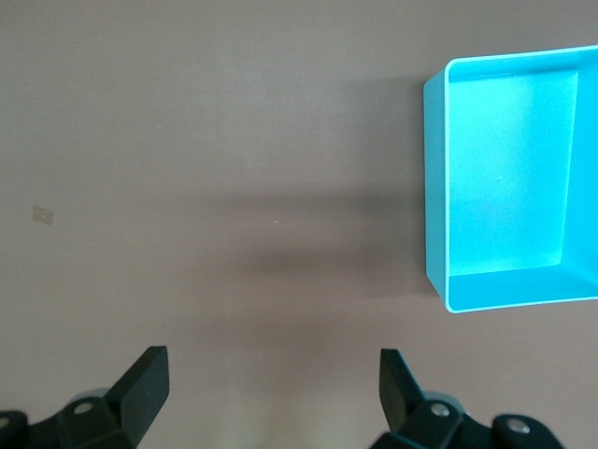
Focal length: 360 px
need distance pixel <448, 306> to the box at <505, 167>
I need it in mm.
Around 232 mm, point to point.
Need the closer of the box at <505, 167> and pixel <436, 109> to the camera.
The closer one is pixel <436, 109>.
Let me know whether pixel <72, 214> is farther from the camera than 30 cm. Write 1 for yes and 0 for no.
1
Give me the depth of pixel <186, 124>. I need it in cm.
Pixel <186, 124> sits about 51.5 cm away.
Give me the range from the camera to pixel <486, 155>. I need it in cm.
Estimated at 53.4 cm.
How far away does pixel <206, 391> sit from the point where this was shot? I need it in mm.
That's 617 mm.
